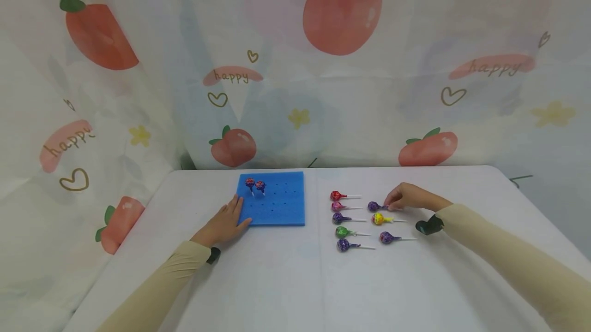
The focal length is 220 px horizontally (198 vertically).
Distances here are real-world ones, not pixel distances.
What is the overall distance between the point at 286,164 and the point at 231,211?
0.301m

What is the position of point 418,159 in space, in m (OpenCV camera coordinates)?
(0.401, -0.023, 0.670)

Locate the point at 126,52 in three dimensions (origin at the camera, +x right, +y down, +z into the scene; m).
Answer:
(-0.408, -0.328, 0.575)

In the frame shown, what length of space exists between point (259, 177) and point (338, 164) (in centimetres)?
27.3

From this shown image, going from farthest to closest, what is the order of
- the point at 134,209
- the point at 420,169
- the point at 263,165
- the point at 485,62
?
1. the point at 263,165
2. the point at 420,169
3. the point at 134,209
4. the point at 485,62

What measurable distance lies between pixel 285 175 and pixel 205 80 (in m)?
0.366

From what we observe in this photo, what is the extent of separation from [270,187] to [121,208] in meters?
0.374

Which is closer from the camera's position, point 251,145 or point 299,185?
point 299,185

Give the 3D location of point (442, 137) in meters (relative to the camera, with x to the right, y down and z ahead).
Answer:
(0.434, -0.089, 0.612)

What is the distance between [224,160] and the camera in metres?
0.763

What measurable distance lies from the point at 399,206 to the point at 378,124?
0.245 metres

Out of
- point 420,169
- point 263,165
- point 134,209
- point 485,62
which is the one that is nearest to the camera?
point 485,62

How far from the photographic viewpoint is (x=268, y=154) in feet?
2.542

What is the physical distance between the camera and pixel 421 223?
470 mm

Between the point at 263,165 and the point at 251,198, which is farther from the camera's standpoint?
the point at 263,165

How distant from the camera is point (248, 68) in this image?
563 millimetres

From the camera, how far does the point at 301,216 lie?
55.8 cm

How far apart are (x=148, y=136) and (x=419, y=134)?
771 mm

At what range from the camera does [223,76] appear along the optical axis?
589 millimetres

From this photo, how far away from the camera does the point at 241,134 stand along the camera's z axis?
2.380 ft

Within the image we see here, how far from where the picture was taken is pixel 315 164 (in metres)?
0.757

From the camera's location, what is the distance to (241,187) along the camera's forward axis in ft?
2.080

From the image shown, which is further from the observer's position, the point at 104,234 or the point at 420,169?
the point at 420,169
